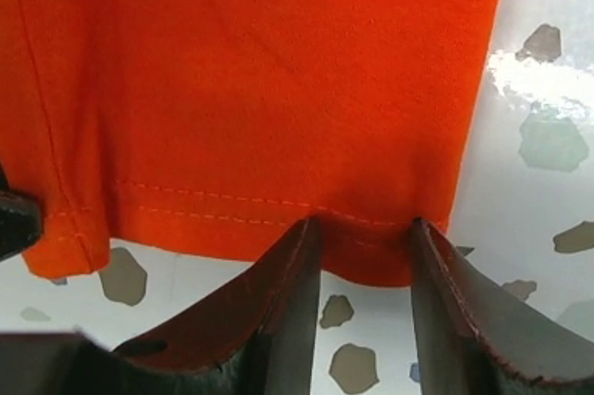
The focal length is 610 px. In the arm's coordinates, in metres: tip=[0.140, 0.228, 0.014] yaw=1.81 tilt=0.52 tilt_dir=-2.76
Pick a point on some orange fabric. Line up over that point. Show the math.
Orange fabric: pixel (199, 2)
Spot straight below the gripper: (364, 231)
Gap right in the picture ≈ -0.035 m
Gap up in the picture ≈ 0.056 m
Picture right, in the arm's axes = (cos(yaw), sin(yaw)) = (cos(1.81), sin(1.81)) = (-0.237, 0.972)
Picture up, in the arm's axes = (-sin(yaw), cos(yaw)) = (-0.972, -0.237)
Move = gap right × picture right + gap up × picture up = -0.035 × (-0.237, 0.972) + 0.056 × (-0.972, -0.237) = (-0.046, -0.047) m
Goal = tip + move = (0.140, 0.228) + (-0.046, -0.047) = (0.094, 0.181) m
Distance to move = √((-0.046)² + (-0.047)²) = 0.066 m
Lined up before moving (within 0.02 m)? 0.066 ≥ 0.02, so no
